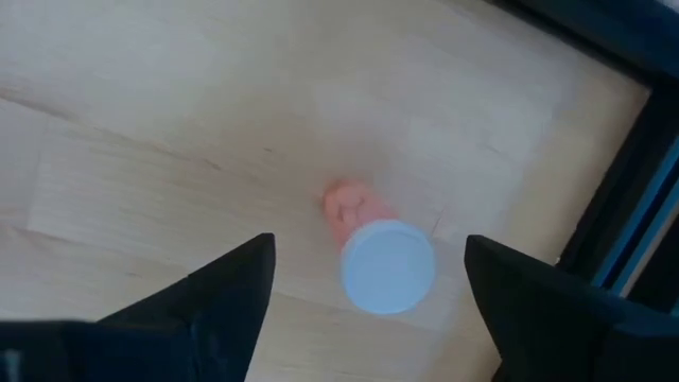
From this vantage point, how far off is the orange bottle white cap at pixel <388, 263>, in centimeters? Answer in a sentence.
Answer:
The depth is 9.3cm.
